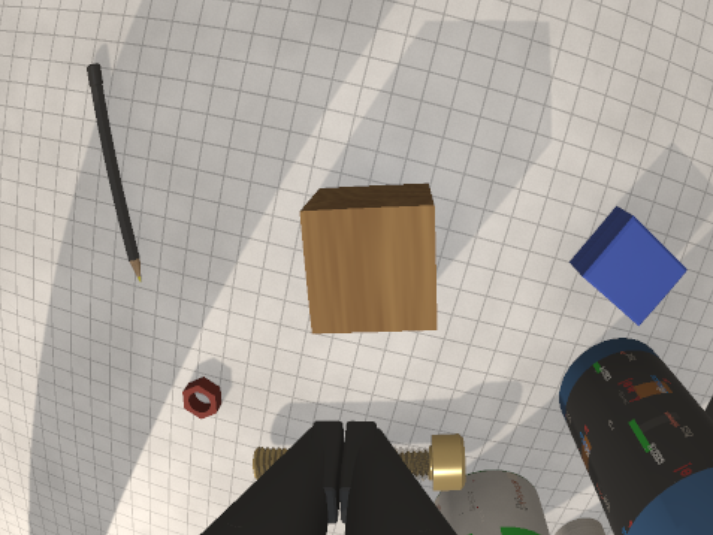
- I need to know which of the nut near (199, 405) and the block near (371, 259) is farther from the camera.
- The more distant is the nut.
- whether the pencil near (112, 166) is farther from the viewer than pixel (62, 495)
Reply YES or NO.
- NO
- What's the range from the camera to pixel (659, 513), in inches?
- Maybe 6.2 inches.
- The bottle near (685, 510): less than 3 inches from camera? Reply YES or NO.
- NO
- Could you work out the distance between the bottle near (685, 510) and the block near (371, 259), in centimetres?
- The distance is about 14.8 centimetres.
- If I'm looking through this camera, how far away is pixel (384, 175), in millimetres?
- 250 millimetres from the camera.
